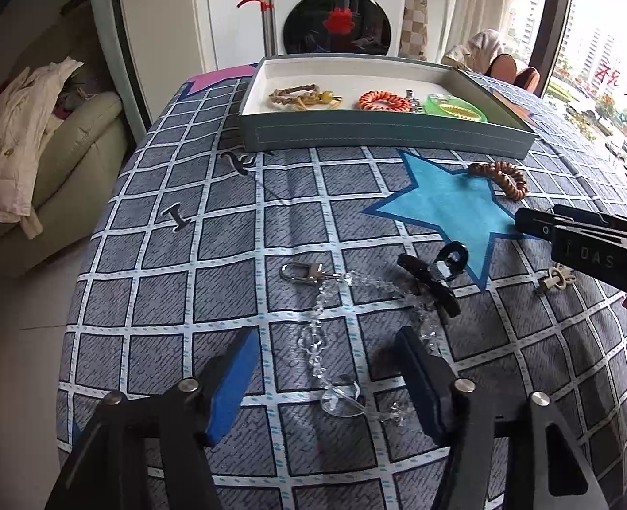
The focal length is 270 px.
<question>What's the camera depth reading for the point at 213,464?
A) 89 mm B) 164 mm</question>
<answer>A)</answer>
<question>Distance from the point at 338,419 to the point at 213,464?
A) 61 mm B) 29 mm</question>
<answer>A)</answer>
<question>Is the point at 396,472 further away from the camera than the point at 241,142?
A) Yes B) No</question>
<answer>B)</answer>
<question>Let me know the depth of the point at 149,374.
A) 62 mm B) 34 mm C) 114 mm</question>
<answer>C)</answer>
